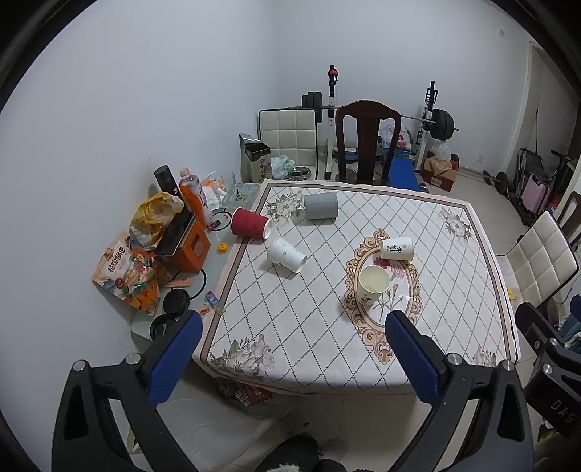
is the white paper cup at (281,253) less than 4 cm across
No
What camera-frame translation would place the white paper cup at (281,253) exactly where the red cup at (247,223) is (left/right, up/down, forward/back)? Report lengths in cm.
10.6 left; 8.4 up; 7.4 forward
